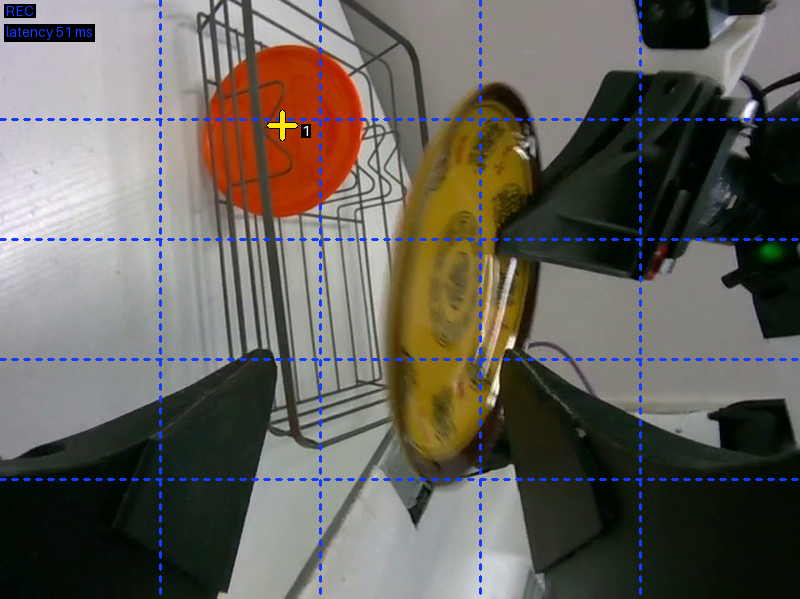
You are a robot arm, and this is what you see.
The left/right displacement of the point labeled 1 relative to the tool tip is 10 centimetres to the left.
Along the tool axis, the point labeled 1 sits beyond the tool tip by 30 centimetres.
